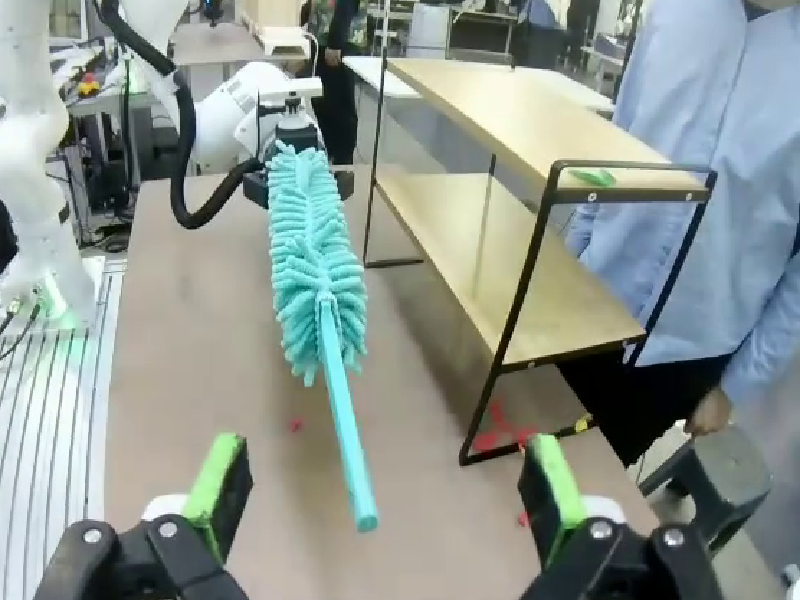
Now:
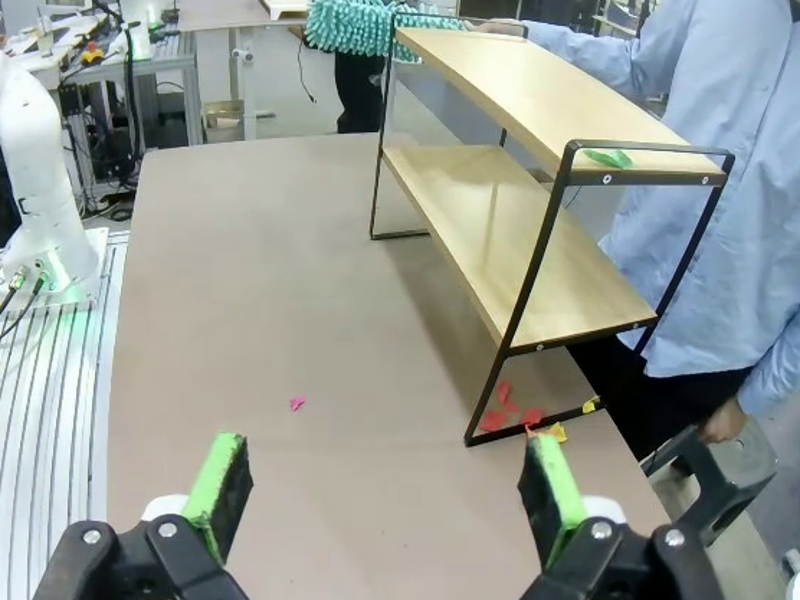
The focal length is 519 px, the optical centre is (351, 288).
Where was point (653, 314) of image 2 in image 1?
[643, 331]
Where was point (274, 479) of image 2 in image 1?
[273, 497]
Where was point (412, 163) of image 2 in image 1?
[403, 190]
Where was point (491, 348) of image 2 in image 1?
[483, 369]
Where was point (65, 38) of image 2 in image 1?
[62, 69]
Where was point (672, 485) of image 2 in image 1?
[668, 506]
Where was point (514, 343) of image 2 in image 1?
[506, 360]
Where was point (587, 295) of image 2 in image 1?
[577, 314]
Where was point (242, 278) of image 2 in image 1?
[238, 304]
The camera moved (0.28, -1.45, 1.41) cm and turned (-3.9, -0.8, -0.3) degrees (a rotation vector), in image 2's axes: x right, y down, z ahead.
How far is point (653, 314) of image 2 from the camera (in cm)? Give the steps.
In image 1: (643, 331)
Lens distortion: too large to triangulate
Depth ~ 49.9 cm
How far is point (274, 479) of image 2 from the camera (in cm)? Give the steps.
In image 1: (273, 497)
Lens distortion: too large to triangulate
Depth ~ 51.1 cm
